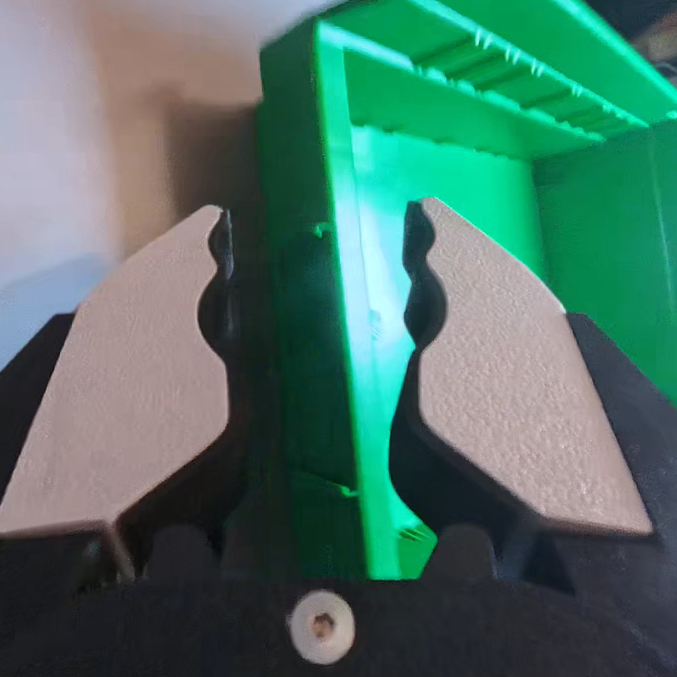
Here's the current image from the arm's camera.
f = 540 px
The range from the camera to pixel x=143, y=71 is 6.4 inches.
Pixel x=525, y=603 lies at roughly 2.2 inches from the camera.
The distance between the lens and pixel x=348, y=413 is 6.4 inches.
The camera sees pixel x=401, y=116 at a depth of 9.0 inches.
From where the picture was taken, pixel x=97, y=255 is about 6.1 inches away.
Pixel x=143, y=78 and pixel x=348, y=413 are 4.9 inches apart.
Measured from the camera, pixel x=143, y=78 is 6.4 inches away.
